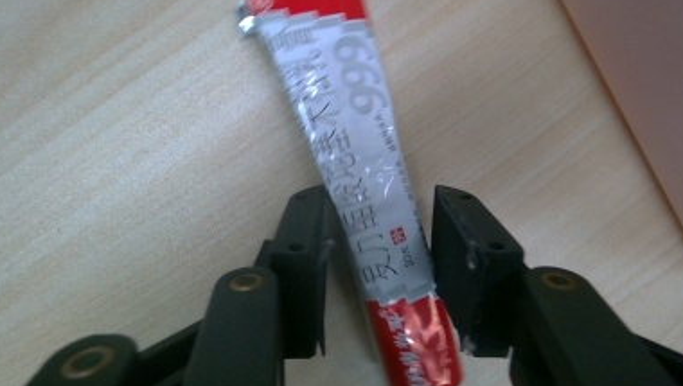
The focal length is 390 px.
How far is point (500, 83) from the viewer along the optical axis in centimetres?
11.6

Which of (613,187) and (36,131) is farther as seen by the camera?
(613,187)

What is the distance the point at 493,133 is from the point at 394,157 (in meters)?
0.046

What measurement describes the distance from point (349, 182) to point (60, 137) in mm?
74

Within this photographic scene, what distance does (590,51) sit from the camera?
0.383 ft

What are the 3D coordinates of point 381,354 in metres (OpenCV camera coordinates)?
(0.011, 0.043, 0.104)

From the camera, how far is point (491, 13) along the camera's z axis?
0.114 metres

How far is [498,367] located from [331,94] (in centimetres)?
10.1

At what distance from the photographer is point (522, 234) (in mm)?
122

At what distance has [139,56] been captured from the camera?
0.099m

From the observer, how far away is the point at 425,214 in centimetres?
11.6

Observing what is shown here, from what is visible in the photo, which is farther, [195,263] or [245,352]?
[195,263]

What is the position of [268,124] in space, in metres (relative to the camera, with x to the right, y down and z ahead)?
(-0.020, -0.019, 0.106)

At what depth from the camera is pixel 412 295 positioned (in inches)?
3.59

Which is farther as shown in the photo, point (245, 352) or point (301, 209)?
point (301, 209)

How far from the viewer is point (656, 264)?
5.18 inches

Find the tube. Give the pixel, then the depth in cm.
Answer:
[371,203], 8.8 cm

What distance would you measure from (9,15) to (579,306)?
0.446 feet
